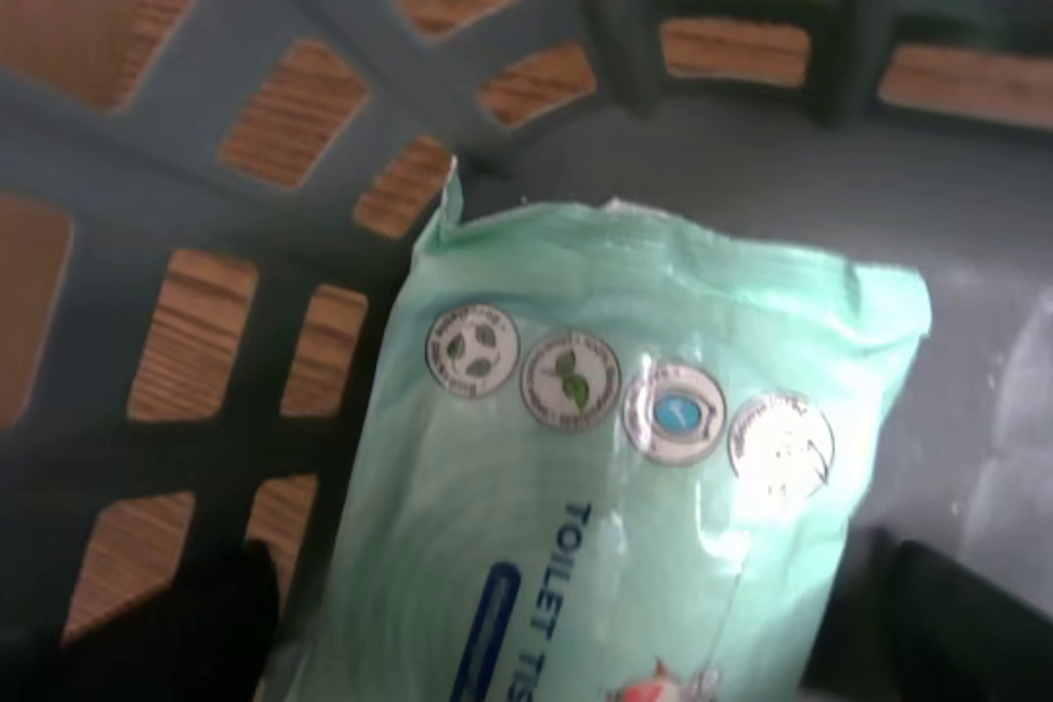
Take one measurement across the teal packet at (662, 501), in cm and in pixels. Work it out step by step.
Actual size ≈ 7.3 cm
Opposite edges: (368, 423), (841, 549)
Apparent size = √((841 - 368)² + (549 - 423)²) = 489 px
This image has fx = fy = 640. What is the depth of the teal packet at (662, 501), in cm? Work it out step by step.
Depth = focal length × actual size / apparent size = 640 × 7.3 / 489 = 9.6 cm
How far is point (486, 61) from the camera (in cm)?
8.4
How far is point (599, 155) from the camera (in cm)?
10.3
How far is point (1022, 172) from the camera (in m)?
0.088
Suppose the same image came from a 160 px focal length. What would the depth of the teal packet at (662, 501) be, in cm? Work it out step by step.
Depth = focal length × actual size / apparent size = 160 × 7.3 / 489 = 2.4 cm
